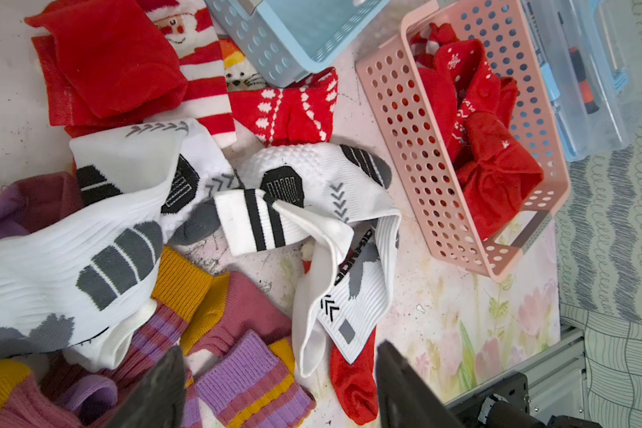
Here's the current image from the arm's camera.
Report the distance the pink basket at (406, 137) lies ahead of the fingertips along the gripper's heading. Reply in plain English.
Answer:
27.4cm along the approach axis.
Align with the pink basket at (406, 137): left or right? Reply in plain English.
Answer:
The answer is right.
